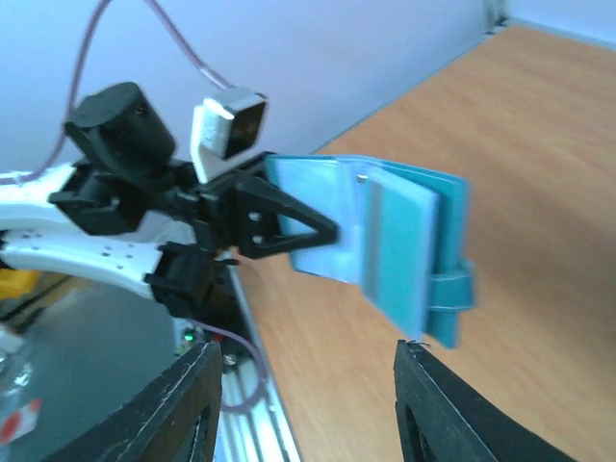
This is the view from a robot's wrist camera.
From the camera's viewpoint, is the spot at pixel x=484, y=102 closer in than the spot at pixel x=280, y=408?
no
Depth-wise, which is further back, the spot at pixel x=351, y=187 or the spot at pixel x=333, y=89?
spot at pixel x=333, y=89
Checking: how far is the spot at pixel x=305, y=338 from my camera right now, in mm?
515
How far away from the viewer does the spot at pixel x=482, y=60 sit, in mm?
715
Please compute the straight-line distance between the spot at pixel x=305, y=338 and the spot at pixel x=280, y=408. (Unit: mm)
93
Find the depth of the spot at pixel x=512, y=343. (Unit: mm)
403
